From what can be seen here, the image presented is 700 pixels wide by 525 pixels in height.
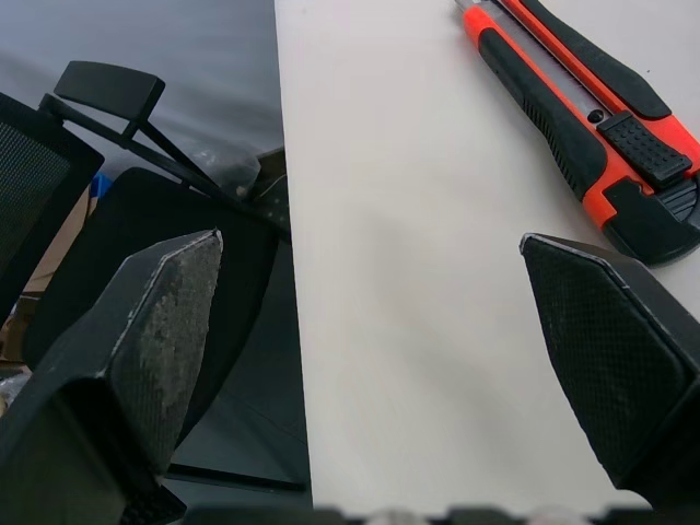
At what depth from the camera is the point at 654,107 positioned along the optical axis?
15.7 centimetres

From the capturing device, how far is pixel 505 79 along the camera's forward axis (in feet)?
0.64

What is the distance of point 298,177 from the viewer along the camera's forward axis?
23.0 cm

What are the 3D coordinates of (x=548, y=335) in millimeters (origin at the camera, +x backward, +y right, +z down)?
(-88, 41, 15)

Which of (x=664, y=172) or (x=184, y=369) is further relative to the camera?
(x=664, y=172)

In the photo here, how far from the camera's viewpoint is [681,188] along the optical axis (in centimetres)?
14.5

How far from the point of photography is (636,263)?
0.07 m

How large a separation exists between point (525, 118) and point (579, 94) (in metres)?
0.02

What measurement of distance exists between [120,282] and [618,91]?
0.606ft

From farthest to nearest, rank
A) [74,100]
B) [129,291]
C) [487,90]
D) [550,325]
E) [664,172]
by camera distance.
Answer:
[74,100], [487,90], [664,172], [550,325], [129,291]

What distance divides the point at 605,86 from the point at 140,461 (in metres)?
0.20

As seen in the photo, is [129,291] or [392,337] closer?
[129,291]

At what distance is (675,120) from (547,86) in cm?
4.9

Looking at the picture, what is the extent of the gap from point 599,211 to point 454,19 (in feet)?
0.47

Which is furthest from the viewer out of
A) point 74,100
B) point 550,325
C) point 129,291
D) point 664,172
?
point 74,100

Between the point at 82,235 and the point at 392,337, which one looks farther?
the point at 82,235

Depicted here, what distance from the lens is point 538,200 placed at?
0.17 meters

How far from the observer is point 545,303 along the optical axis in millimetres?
90

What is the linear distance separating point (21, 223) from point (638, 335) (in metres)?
0.83

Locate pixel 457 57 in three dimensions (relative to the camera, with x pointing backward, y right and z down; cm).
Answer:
(-22.0, 5.5, -10.5)

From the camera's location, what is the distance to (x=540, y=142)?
179 millimetres

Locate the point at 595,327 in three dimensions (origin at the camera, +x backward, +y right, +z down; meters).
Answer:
(-0.072, 0.041, 0.011)

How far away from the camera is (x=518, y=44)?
200 mm
